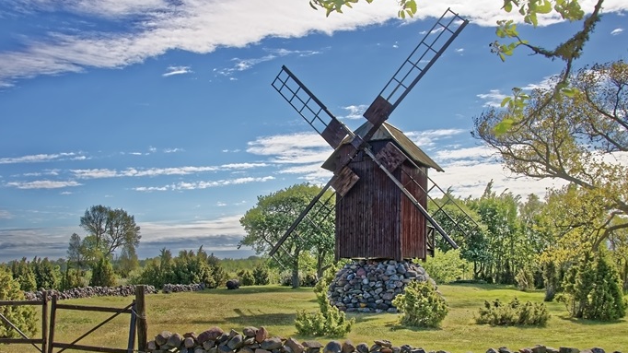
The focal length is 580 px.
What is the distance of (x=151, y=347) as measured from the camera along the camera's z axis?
1136cm

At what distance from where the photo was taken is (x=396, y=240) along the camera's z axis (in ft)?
70.9

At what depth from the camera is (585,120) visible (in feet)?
93.2

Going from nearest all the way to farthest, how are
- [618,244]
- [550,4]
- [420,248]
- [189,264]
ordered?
[550,4] < [420,248] < [618,244] < [189,264]

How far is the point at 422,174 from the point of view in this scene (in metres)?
24.1

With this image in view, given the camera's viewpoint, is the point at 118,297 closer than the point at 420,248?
No

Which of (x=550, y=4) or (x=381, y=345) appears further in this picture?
(x=381, y=345)

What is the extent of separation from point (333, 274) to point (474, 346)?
12.9 m

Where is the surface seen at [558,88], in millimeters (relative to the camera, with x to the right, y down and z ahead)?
(2149, -768, 5047)

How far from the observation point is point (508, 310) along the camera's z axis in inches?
692

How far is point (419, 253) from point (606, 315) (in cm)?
701

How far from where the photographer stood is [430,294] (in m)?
17.7

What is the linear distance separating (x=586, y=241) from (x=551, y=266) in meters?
2.24

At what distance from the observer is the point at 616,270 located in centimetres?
1882

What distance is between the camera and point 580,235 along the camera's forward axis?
27055 millimetres

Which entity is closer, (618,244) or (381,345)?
(381,345)

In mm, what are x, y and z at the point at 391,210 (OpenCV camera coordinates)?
(2927, 1283, 21691)

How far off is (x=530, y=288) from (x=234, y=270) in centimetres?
2585

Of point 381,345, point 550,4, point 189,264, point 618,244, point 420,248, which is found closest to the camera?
point 550,4

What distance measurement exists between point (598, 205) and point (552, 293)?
4.64 metres

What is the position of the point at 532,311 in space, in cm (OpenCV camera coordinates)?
(660, 406, 1731)

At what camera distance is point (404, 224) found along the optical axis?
71.7ft

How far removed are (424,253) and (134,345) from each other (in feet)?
45.7
